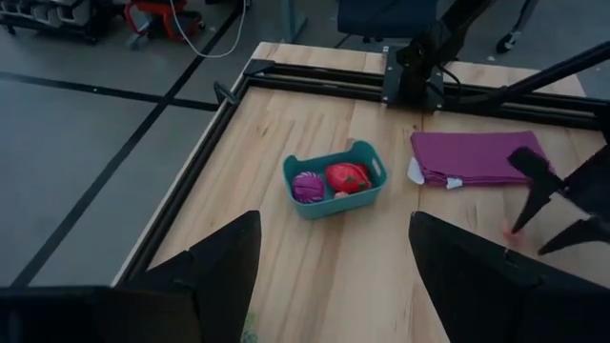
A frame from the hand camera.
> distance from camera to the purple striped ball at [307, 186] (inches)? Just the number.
19.0
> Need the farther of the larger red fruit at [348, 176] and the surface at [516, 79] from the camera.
surface at [516, 79]
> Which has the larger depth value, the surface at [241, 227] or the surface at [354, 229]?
surface at [354, 229]
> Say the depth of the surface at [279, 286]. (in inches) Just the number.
17.0
